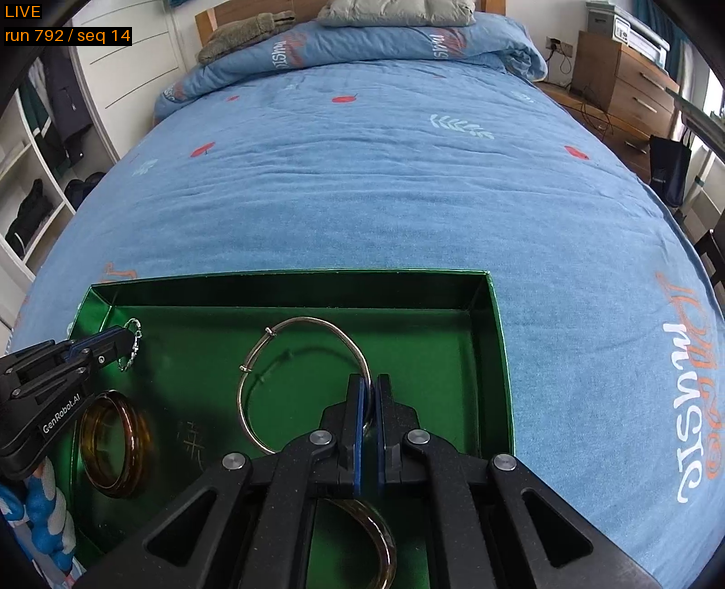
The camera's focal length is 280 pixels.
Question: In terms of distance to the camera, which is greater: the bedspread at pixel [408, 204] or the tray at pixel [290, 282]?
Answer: the bedspread

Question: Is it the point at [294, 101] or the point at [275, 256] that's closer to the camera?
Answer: the point at [275, 256]

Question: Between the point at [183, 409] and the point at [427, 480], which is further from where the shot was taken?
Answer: the point at [183, 409]

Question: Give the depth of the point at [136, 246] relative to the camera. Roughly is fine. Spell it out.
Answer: twenty-two centimetres

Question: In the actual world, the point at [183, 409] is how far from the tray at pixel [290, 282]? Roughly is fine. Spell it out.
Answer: ten centimetres

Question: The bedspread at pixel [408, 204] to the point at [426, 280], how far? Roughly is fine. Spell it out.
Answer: eleven centimetres

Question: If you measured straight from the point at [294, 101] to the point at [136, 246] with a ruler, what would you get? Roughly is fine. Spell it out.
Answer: forty centimetres

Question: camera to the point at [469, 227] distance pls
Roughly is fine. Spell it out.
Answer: nineteen centimetres

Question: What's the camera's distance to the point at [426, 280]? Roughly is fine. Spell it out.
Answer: thirteen centimetres

